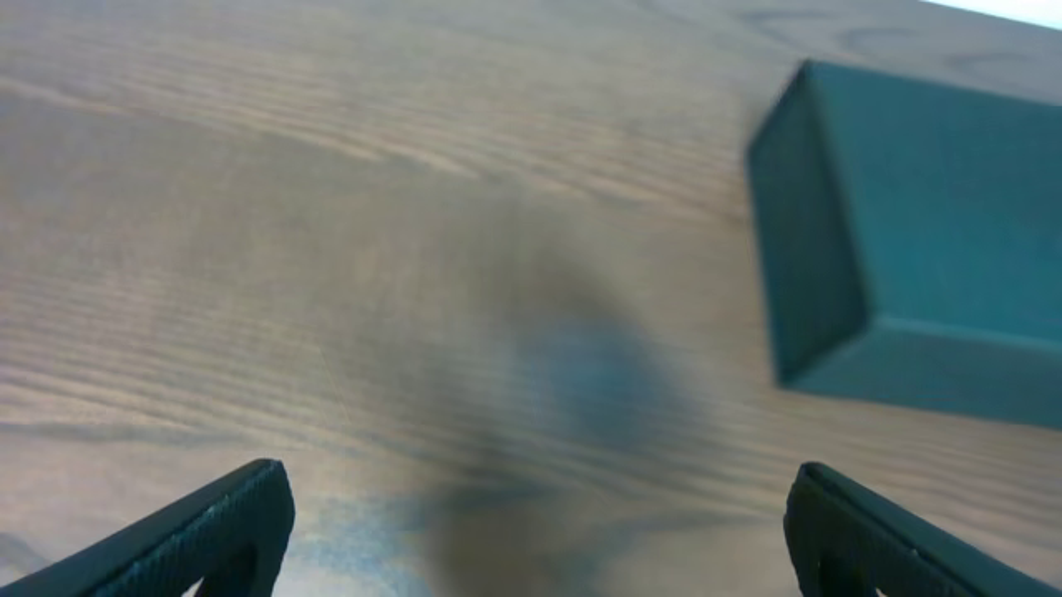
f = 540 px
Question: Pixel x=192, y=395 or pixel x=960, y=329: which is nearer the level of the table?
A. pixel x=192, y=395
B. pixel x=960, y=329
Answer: A. pixel x=192, y=395

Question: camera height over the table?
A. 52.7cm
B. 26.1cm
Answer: B. 26.1cm

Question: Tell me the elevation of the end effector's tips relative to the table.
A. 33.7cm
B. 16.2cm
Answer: B. 16.2cm

